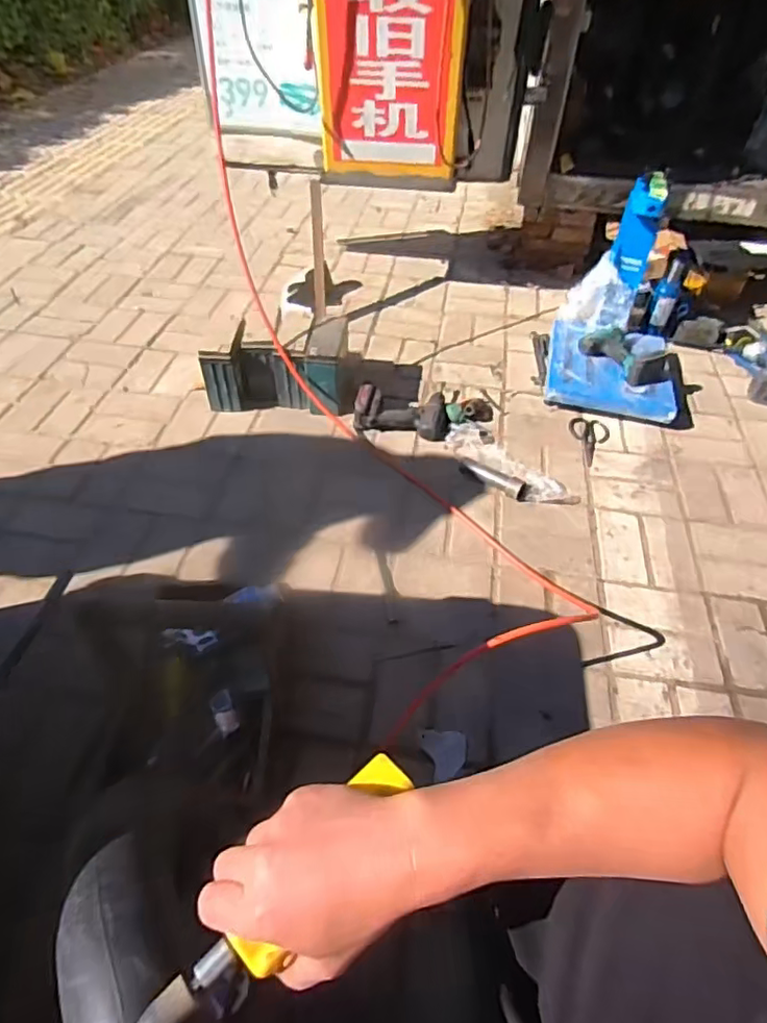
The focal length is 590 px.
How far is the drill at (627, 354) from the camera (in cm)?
148.6
